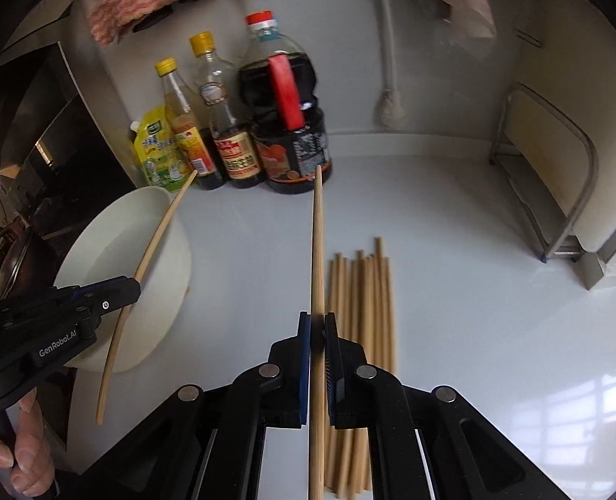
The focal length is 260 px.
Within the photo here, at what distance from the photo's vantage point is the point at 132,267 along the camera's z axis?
0.308 meters

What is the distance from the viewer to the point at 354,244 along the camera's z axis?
0.955ft

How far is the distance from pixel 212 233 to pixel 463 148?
1.401ft

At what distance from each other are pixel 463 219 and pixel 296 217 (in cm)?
22.2

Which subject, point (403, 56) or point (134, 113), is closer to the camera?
point (403, 56)

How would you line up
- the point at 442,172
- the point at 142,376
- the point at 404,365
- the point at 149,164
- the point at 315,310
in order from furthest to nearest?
the point at 149,164 → the point at 442,172 → the point at 142,376 → the point at 404,365 → the point at 315,310

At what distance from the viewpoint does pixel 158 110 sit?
0.362m

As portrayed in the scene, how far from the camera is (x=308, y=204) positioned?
348 millimetres

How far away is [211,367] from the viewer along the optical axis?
8.96 inches

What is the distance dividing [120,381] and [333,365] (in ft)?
1.048

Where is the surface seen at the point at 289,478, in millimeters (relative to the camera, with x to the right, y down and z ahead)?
(-18, 193, 150)

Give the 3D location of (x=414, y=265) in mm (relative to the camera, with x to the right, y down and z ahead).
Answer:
(115, 16, 258)

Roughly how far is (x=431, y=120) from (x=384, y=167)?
0.377 ft

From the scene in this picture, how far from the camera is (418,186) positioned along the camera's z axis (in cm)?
33.4

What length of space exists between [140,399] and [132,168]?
0.419 meters

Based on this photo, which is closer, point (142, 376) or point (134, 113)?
point (142, 376)

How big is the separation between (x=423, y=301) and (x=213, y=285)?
238 millimetres

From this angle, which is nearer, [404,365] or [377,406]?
[377,406]

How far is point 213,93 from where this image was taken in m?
0.270

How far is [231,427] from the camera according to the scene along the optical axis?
0.159 ft

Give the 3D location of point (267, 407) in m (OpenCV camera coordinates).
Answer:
(-0.012, 0.045, 0.062)

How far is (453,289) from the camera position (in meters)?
0.231

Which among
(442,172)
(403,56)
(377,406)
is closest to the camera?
(377,406)
